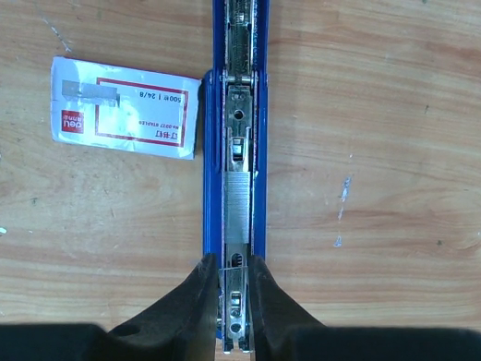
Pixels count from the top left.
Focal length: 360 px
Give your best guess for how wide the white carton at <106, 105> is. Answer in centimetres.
To grasp the white carton at <106, 105>, the gripper must open about 3.8cm.

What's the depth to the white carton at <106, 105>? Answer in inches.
The white carton at <106, 105> lies at roughly 6.7in from the camera.

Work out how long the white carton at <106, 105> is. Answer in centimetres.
Along its longest axis, the white carton at <106, 105> measures 6.6cm.

